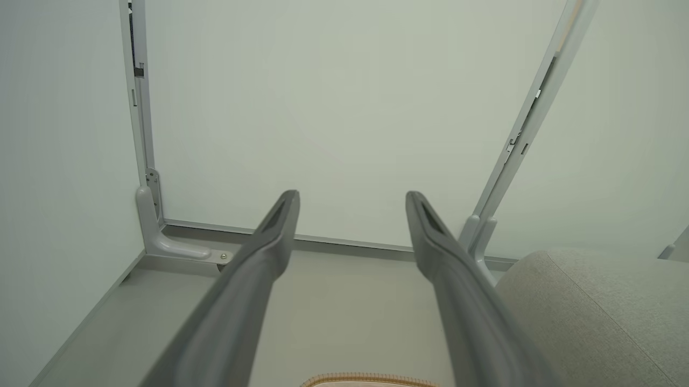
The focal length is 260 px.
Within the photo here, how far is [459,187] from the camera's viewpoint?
804mm

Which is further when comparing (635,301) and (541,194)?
(541,194)

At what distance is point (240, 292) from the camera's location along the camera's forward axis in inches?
2.60

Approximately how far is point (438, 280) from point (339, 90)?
2.066 feet

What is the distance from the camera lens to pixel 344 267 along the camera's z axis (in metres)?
0.850

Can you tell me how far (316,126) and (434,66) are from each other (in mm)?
327

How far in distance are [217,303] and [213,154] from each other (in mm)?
711

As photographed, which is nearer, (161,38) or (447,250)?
(447,250)

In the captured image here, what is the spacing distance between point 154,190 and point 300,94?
0.479 meters

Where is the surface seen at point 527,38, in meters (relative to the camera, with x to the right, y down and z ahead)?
(0.450, -0.366, 0.633)

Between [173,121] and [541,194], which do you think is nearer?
[173,121]

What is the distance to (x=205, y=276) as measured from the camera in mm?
712

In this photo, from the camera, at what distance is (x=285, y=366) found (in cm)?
55.3

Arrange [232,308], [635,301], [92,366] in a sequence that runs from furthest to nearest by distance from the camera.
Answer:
1. [92,366]
2. [635,301]
3. [232,308]

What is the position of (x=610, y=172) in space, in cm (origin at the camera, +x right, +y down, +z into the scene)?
(86.4, -4.7, 82.5)

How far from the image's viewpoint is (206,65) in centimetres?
59.2

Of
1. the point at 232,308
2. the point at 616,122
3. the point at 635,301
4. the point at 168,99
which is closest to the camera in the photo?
the point at 232,308

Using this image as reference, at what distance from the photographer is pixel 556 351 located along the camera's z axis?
0.446 m

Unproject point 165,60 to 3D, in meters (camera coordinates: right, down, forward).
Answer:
(-0.406, -0.285, 0.578)

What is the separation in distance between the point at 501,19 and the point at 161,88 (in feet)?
2.688

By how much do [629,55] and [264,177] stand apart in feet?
3.433

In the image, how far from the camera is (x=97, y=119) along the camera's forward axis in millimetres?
429

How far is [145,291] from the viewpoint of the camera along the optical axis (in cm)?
63.5
